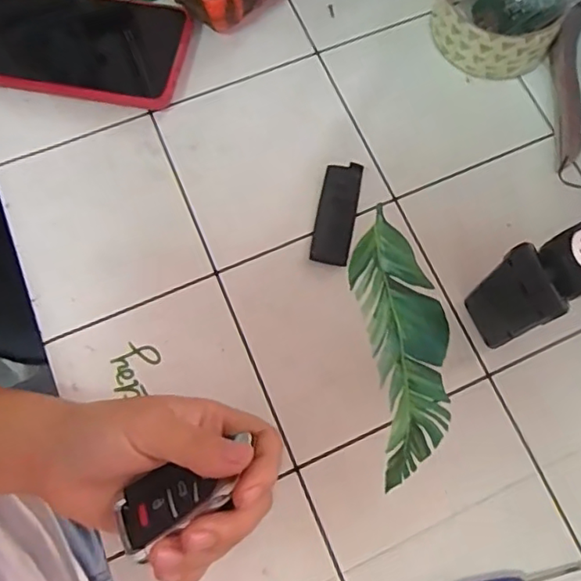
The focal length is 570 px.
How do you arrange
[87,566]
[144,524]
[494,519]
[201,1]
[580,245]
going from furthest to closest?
[87,566]
[201,1]
[494,519]
[144,524]
[580,245]

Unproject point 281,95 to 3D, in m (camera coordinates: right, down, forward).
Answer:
(-0.005, -0.133, 0.375)

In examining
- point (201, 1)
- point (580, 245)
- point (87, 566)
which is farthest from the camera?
point (87, 566)

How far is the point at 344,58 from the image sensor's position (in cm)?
38.1

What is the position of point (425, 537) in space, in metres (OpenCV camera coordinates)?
(0.072, 0.128, 0.303)

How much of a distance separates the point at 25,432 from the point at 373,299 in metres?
0.195

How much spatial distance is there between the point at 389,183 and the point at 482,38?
0.108 metres

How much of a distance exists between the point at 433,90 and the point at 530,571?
0.292 m

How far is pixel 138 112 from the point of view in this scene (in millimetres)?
372

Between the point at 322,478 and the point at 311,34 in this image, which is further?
the point at 311,34

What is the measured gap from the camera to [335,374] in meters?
0.325

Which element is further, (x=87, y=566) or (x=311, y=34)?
(x=87, y=566)

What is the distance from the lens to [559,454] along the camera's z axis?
1.024 feet

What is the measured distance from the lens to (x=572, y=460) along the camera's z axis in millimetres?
310

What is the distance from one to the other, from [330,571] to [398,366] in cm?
11.1

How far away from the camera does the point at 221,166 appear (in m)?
0.361

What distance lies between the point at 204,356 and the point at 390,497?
0.421 ft

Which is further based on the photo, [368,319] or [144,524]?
[368,319]

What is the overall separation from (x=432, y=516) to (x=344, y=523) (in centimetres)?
4.7

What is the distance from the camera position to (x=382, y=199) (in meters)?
0.352

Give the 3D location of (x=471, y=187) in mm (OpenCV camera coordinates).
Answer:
(117, -68, 354)

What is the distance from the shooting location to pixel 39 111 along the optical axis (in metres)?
0.376

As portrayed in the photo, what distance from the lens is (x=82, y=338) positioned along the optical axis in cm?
33.6
